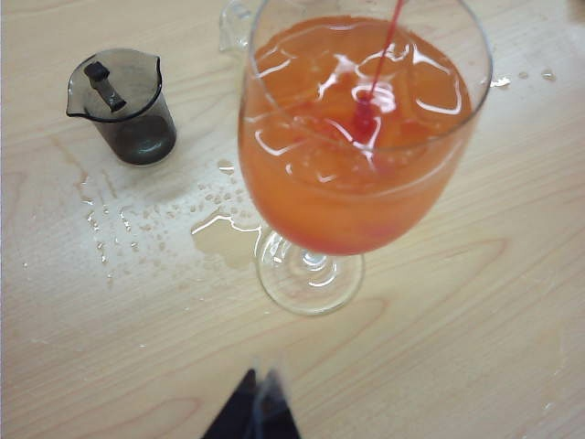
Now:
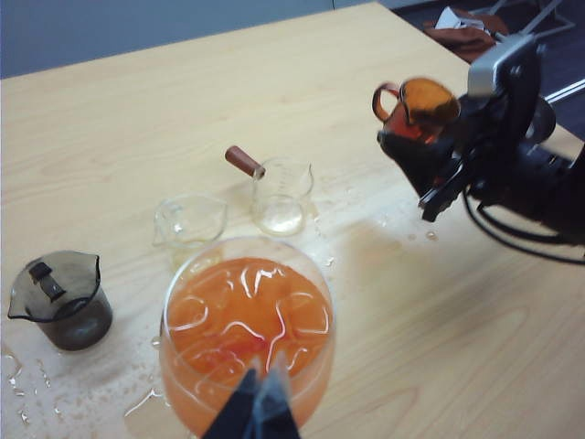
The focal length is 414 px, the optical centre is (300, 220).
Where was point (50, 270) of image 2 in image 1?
[108, 72]
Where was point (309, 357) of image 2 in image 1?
[435, 138]
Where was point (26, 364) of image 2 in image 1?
[91, 174]
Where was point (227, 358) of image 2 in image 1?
[323, 127]
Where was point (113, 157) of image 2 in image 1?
out of view
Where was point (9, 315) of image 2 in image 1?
[68, 113]
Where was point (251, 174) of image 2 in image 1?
out of view
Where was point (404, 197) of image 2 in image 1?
[520, 26]
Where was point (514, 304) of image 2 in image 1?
out of view
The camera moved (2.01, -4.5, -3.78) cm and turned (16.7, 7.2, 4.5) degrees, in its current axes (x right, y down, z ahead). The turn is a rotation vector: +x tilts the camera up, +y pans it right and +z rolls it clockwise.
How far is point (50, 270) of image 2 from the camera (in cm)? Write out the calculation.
Same point in image 1: (108, 72)
Lens distortion: small
Corrected for the turn = (108, 72) rotated by (-16.7, -7.2, -4.5) degrees = (47, 210)
Parallax in y = 210 − 270 = -60 px
Pixels from centre = 210 − 220 = -10 px
Depth = (focal length × move down − pixels from centre × move ahead) / parallax = (414 × (-4.5) − (-10) × (-3.78)) / (-60) = (-1863 − 37.8) / (-60) = -1900.8 / (-60) = 31.7 cm
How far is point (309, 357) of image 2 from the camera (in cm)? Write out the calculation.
Same point in image 1: (435, 138)
Lens distortion: small
Corrected for the turn = (435, 138) rotated by (-16.7, -7.2, -4.5) degrees = (376, 253)
Parallax in y = 253 − 357 = -104 px
Pixels from centre = 253 − 220 = 33 px
Depth = (focal length × move down − pixels from centre × move ahead) / parallax = (414 × (-4.5) − 33 × (-3.78)) / (-104) = (-1863 − (-124.74)) / (-104) = -1738.26 / (-104) = 16.7 cm
